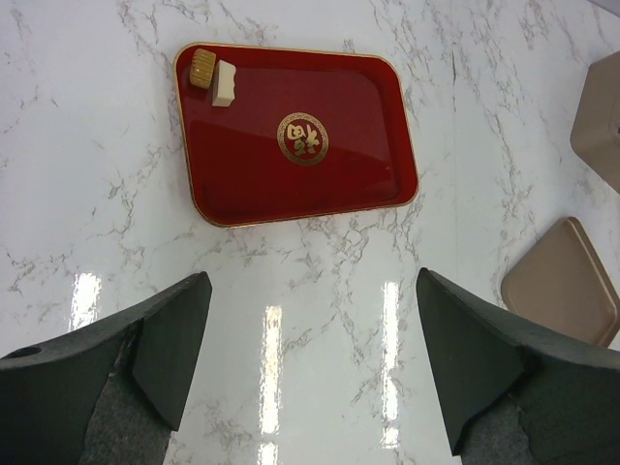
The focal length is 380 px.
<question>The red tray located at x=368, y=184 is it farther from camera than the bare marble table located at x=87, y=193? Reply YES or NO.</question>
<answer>YES</answer>
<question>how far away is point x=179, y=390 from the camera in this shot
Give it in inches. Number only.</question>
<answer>4.6</answer>
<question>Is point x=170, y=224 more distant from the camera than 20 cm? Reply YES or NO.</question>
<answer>YES</answer>
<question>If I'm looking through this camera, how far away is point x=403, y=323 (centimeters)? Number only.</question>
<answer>40.9</answer>
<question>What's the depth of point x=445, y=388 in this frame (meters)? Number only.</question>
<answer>0.118</answer>
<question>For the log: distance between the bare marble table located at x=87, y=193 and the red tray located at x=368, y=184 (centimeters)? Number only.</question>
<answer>26.4</answer>
